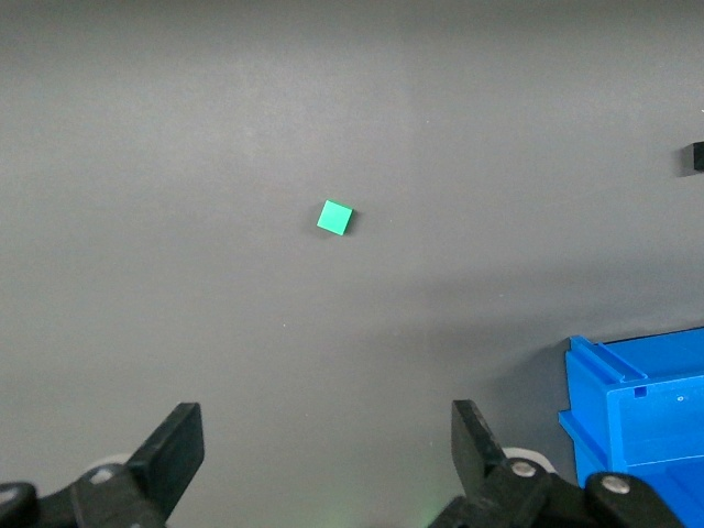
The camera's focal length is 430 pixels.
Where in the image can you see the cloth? I can't find the cloth in this picture.
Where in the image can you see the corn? This photo doesn't show any corn.
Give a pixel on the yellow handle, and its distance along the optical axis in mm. This image doesn't seem to have a yellow handle in it.
